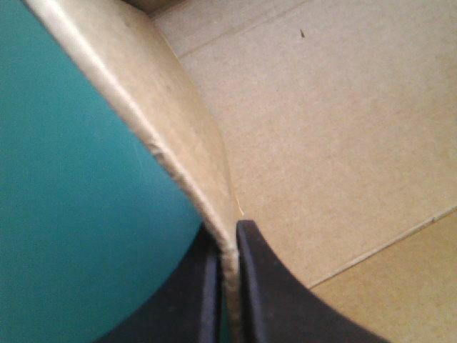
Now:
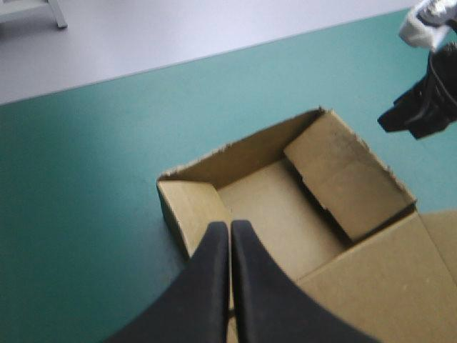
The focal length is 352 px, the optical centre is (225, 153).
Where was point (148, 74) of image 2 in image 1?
out of view
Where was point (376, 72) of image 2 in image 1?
out of view
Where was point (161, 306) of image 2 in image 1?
on the gripper
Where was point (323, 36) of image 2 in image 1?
out of view
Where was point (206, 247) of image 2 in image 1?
on the gripper
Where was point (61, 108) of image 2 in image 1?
out of view
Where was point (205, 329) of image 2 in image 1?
on the gripper
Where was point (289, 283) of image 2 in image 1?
on the gripper
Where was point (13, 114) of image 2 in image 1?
out of view
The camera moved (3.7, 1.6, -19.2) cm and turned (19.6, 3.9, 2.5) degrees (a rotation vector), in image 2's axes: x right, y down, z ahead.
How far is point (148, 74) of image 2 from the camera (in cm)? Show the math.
In image 1: out of view, so can't triangulate
Depth by eye ~ 68.2 cm
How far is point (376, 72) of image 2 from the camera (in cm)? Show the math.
In image 1: out of view, so can't triangulate
Depth by eye ~ 72.0 cm
